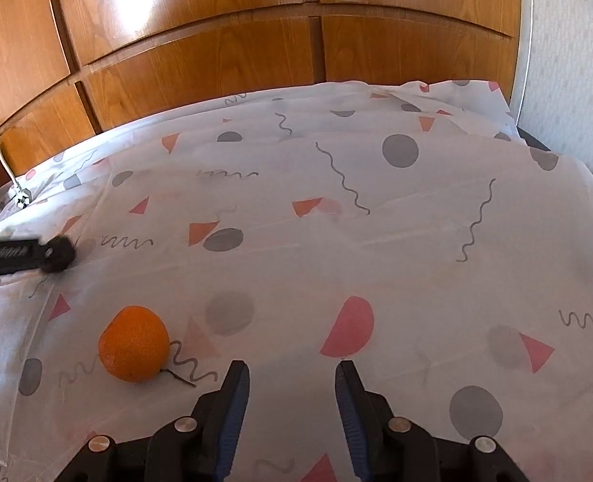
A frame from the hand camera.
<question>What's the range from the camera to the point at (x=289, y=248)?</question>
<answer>19.8 centimetres</answer>
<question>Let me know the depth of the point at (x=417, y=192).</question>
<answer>21.9 centimetres</answer>
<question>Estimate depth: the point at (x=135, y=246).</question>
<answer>22.2 centimetres</answer>
